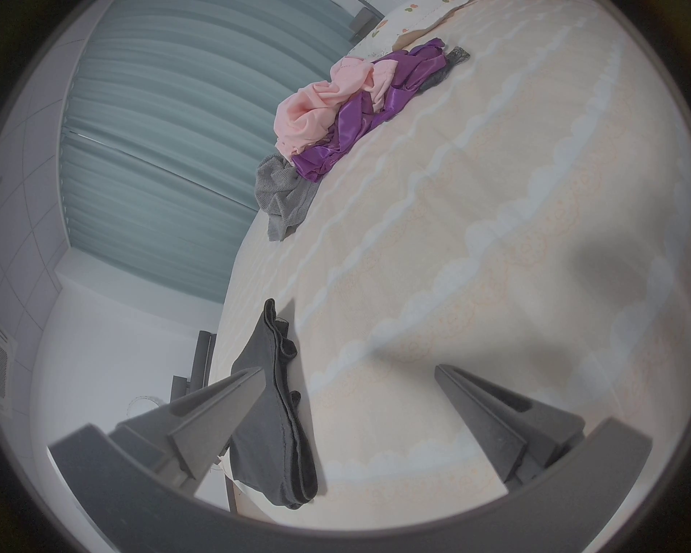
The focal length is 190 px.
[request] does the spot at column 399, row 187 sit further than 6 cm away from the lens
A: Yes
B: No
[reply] A: Yes
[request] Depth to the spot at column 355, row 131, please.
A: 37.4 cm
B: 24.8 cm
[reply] B: 24.8 cm
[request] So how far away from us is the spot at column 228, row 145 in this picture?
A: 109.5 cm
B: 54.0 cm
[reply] A: 109.5 cm
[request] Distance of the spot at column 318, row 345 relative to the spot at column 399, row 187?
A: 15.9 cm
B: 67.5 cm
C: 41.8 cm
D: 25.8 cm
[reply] A: 15.9 cm
